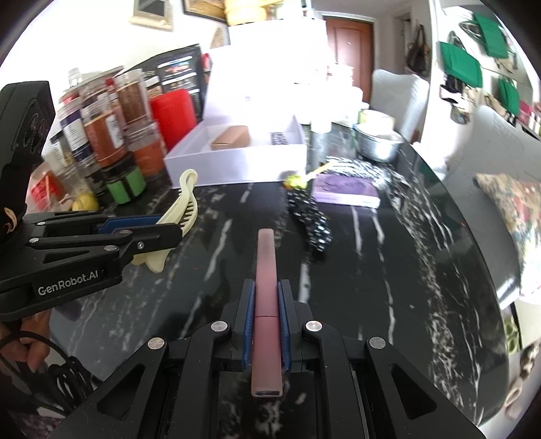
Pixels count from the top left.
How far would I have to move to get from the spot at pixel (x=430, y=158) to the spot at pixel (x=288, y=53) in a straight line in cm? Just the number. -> 179.0
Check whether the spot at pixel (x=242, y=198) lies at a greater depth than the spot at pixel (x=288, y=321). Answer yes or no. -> yes
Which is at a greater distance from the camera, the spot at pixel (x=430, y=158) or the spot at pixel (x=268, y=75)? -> spot at pixel (x=430, y=158)
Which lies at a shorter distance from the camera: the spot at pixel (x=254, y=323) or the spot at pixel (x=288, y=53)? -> spot at pixel (x=254, y=323)
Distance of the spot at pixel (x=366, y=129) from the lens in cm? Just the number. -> 35.4
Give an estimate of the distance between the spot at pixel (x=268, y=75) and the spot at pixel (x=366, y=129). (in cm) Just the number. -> 28.9
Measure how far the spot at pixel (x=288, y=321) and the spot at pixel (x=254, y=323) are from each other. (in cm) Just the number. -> 2.5
